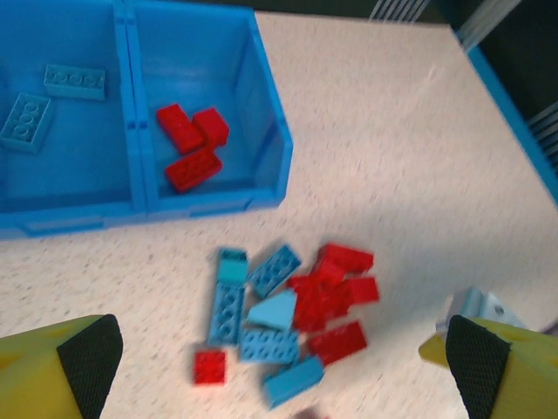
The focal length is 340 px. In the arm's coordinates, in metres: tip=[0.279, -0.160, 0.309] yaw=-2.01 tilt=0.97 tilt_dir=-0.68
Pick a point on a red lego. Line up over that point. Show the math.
Red lego: pixel (210, 362)
Where the gripper would land: (190, 362)
Error right in the image ≈ 0.018 m
Error up in the image ≈ 0.000 m
Image right, in the arm's axes = (cos(yaw), sin(yaw)) = (cos(-2.01), sin(-2.01)) = (-0.425, -0.905)
Image up, in the arm's axes = (-sin(yaw), cos(yaw)) = (0.905, -0.425)
Move = error right × image right + error up × image up = 0.018 × (-0.425, -0.905) + 0.000 × (0.905, -0.425) = (-0.008, -0.016) m
New position = tip + move = (0.279, -0.160) + (-0.008, -0.016) = (0.271, -0.176) m
Distance to move = √((-0.008)² + (-0.016)²) = 0.018 m
Lined up before the move (within 0.02 m)? 0.018 < 0.02, so yes
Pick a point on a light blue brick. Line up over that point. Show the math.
Light blue brick: pixel (23, 131)
Where the gripper would land: (190, 362)
Error right in the image ≈ -0.212 m
Error up in the image ≈ 0.230 m
Image right, in the arm's axes = (cos(yaw), sin(yaw)) = (cos(-2.01), sin(-2.01)) = (-0.425, -0.905)
Image up, in the arm's axes = (-sin(yaw), cos(yaw)) = (0.905, -0.425)
Move = error right × image right + error up × image up = -0.212 × (-0.425, -0.905) + 0.230 × (0.905, -0.425) = (0.298, 0.094) m
New position = tip + move = (0.279, -0.160) + (0.298, 0.094) = (0.577, -0.066) m
Distance to move = √(0.298² + 0.094²) = 0.312 m
Lined up before the move (within 0.02 m)? 0.312 ≥ 0.02, so no
